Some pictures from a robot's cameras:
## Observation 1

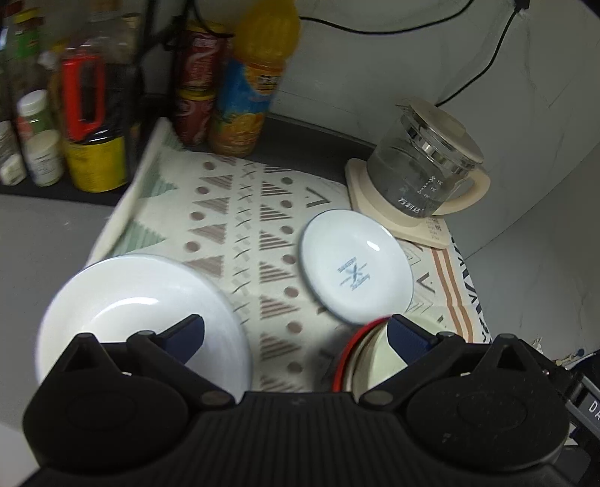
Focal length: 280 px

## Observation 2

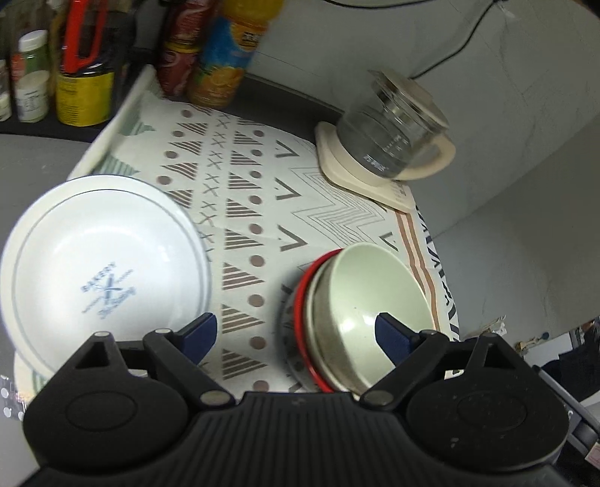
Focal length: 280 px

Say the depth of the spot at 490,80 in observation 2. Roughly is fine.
43cm
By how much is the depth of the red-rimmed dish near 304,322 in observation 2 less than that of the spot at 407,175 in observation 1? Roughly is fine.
15cm
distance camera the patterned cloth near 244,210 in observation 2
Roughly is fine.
34cm
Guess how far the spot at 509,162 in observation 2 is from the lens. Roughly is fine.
69cm
